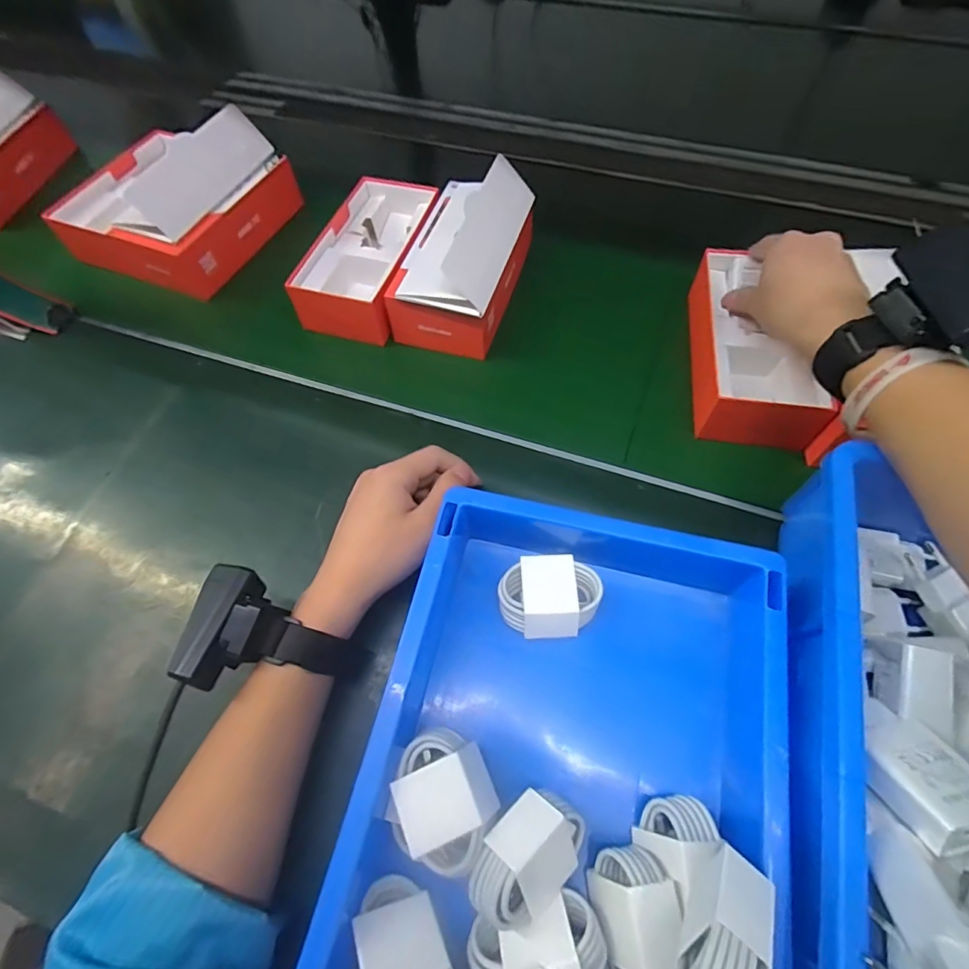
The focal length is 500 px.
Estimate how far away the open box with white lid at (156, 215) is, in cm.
54.5
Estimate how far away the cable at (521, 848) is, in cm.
25.8
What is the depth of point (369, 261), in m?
0.486
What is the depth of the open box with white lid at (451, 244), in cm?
47.4
